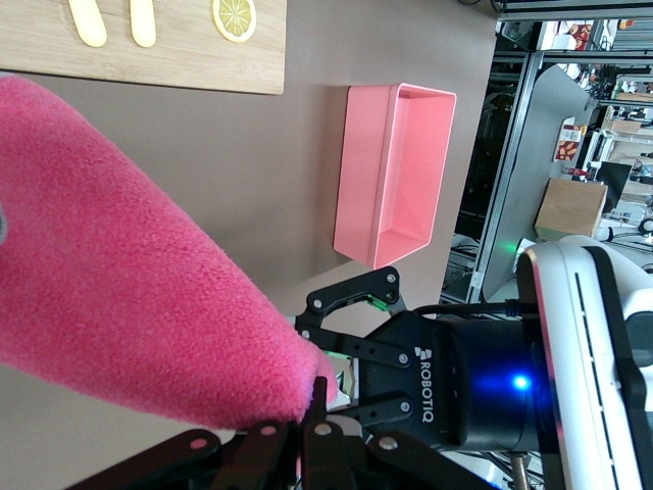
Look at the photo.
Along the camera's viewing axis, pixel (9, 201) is 5 in out.
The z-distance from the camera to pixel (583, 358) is 8 in.
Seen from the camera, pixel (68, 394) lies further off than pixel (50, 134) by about 12 in.
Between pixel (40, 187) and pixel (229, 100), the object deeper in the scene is pixel (229, 100).
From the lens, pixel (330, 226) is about 30 in away.
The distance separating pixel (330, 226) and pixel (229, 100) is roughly 13 in.
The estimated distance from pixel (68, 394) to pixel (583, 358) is 20 in.
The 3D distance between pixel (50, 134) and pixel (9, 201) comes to 1 in.
